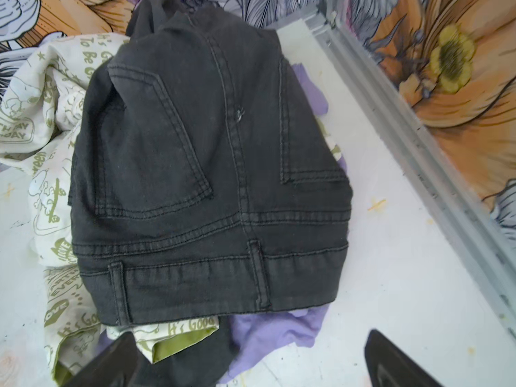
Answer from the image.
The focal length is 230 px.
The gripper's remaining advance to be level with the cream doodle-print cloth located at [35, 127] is 27.1 cm.
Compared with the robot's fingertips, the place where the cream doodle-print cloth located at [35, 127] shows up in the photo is higher.
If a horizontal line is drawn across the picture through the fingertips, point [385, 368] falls below it.
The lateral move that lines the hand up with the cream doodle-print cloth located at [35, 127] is 28.8 cm to the left.
